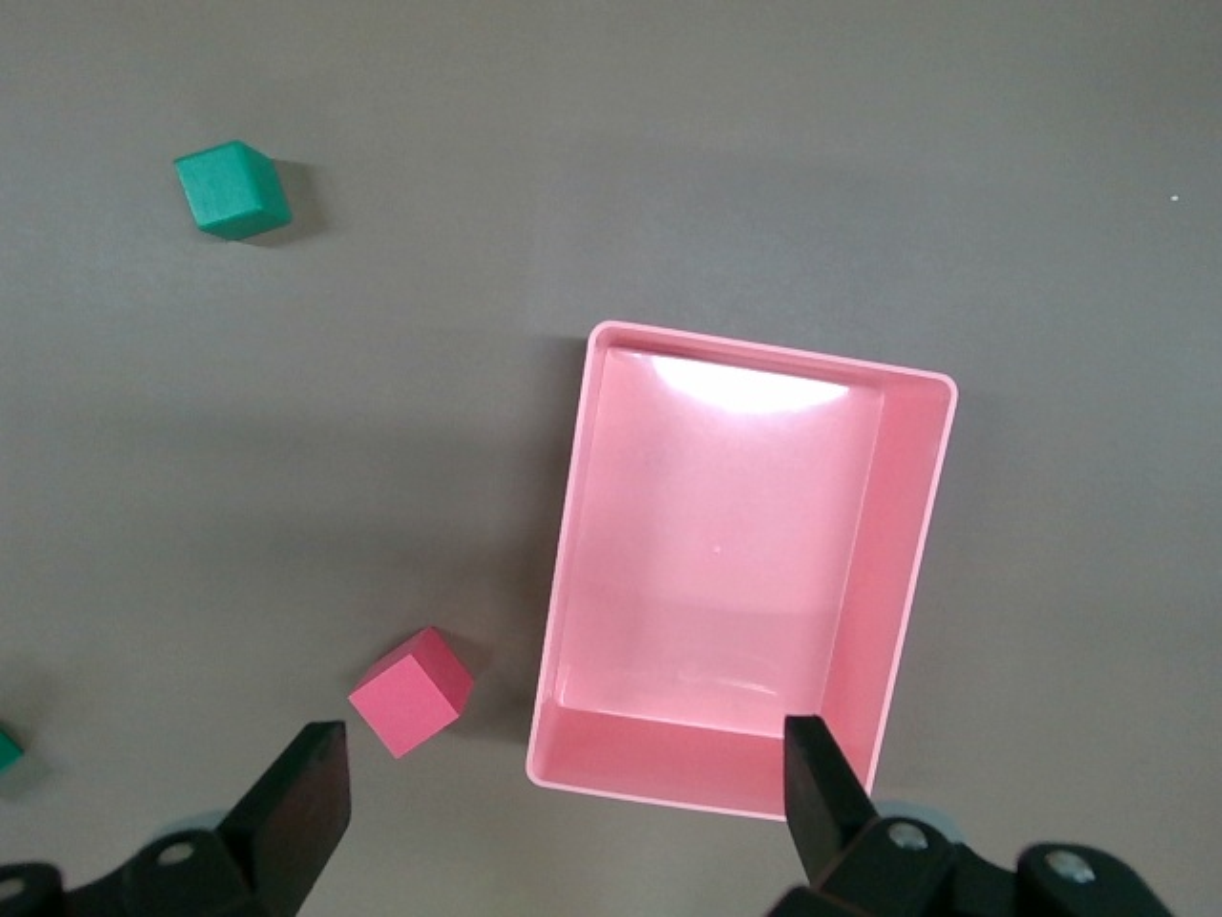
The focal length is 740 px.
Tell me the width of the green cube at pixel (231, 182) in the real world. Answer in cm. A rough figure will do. About 6 centimetres
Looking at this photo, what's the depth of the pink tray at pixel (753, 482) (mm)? About 579 millimetres
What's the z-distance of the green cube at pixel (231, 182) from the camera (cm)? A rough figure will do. About 50 centimetres
